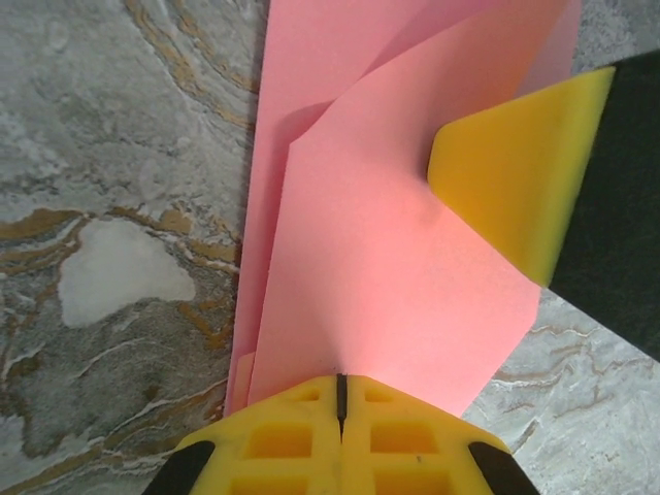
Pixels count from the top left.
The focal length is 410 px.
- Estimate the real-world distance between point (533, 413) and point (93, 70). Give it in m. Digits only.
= 0.169
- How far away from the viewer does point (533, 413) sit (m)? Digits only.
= 0.151
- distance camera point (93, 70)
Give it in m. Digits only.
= 0.062
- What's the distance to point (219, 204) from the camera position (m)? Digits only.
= 0.076
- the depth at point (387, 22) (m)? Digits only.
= 0.085
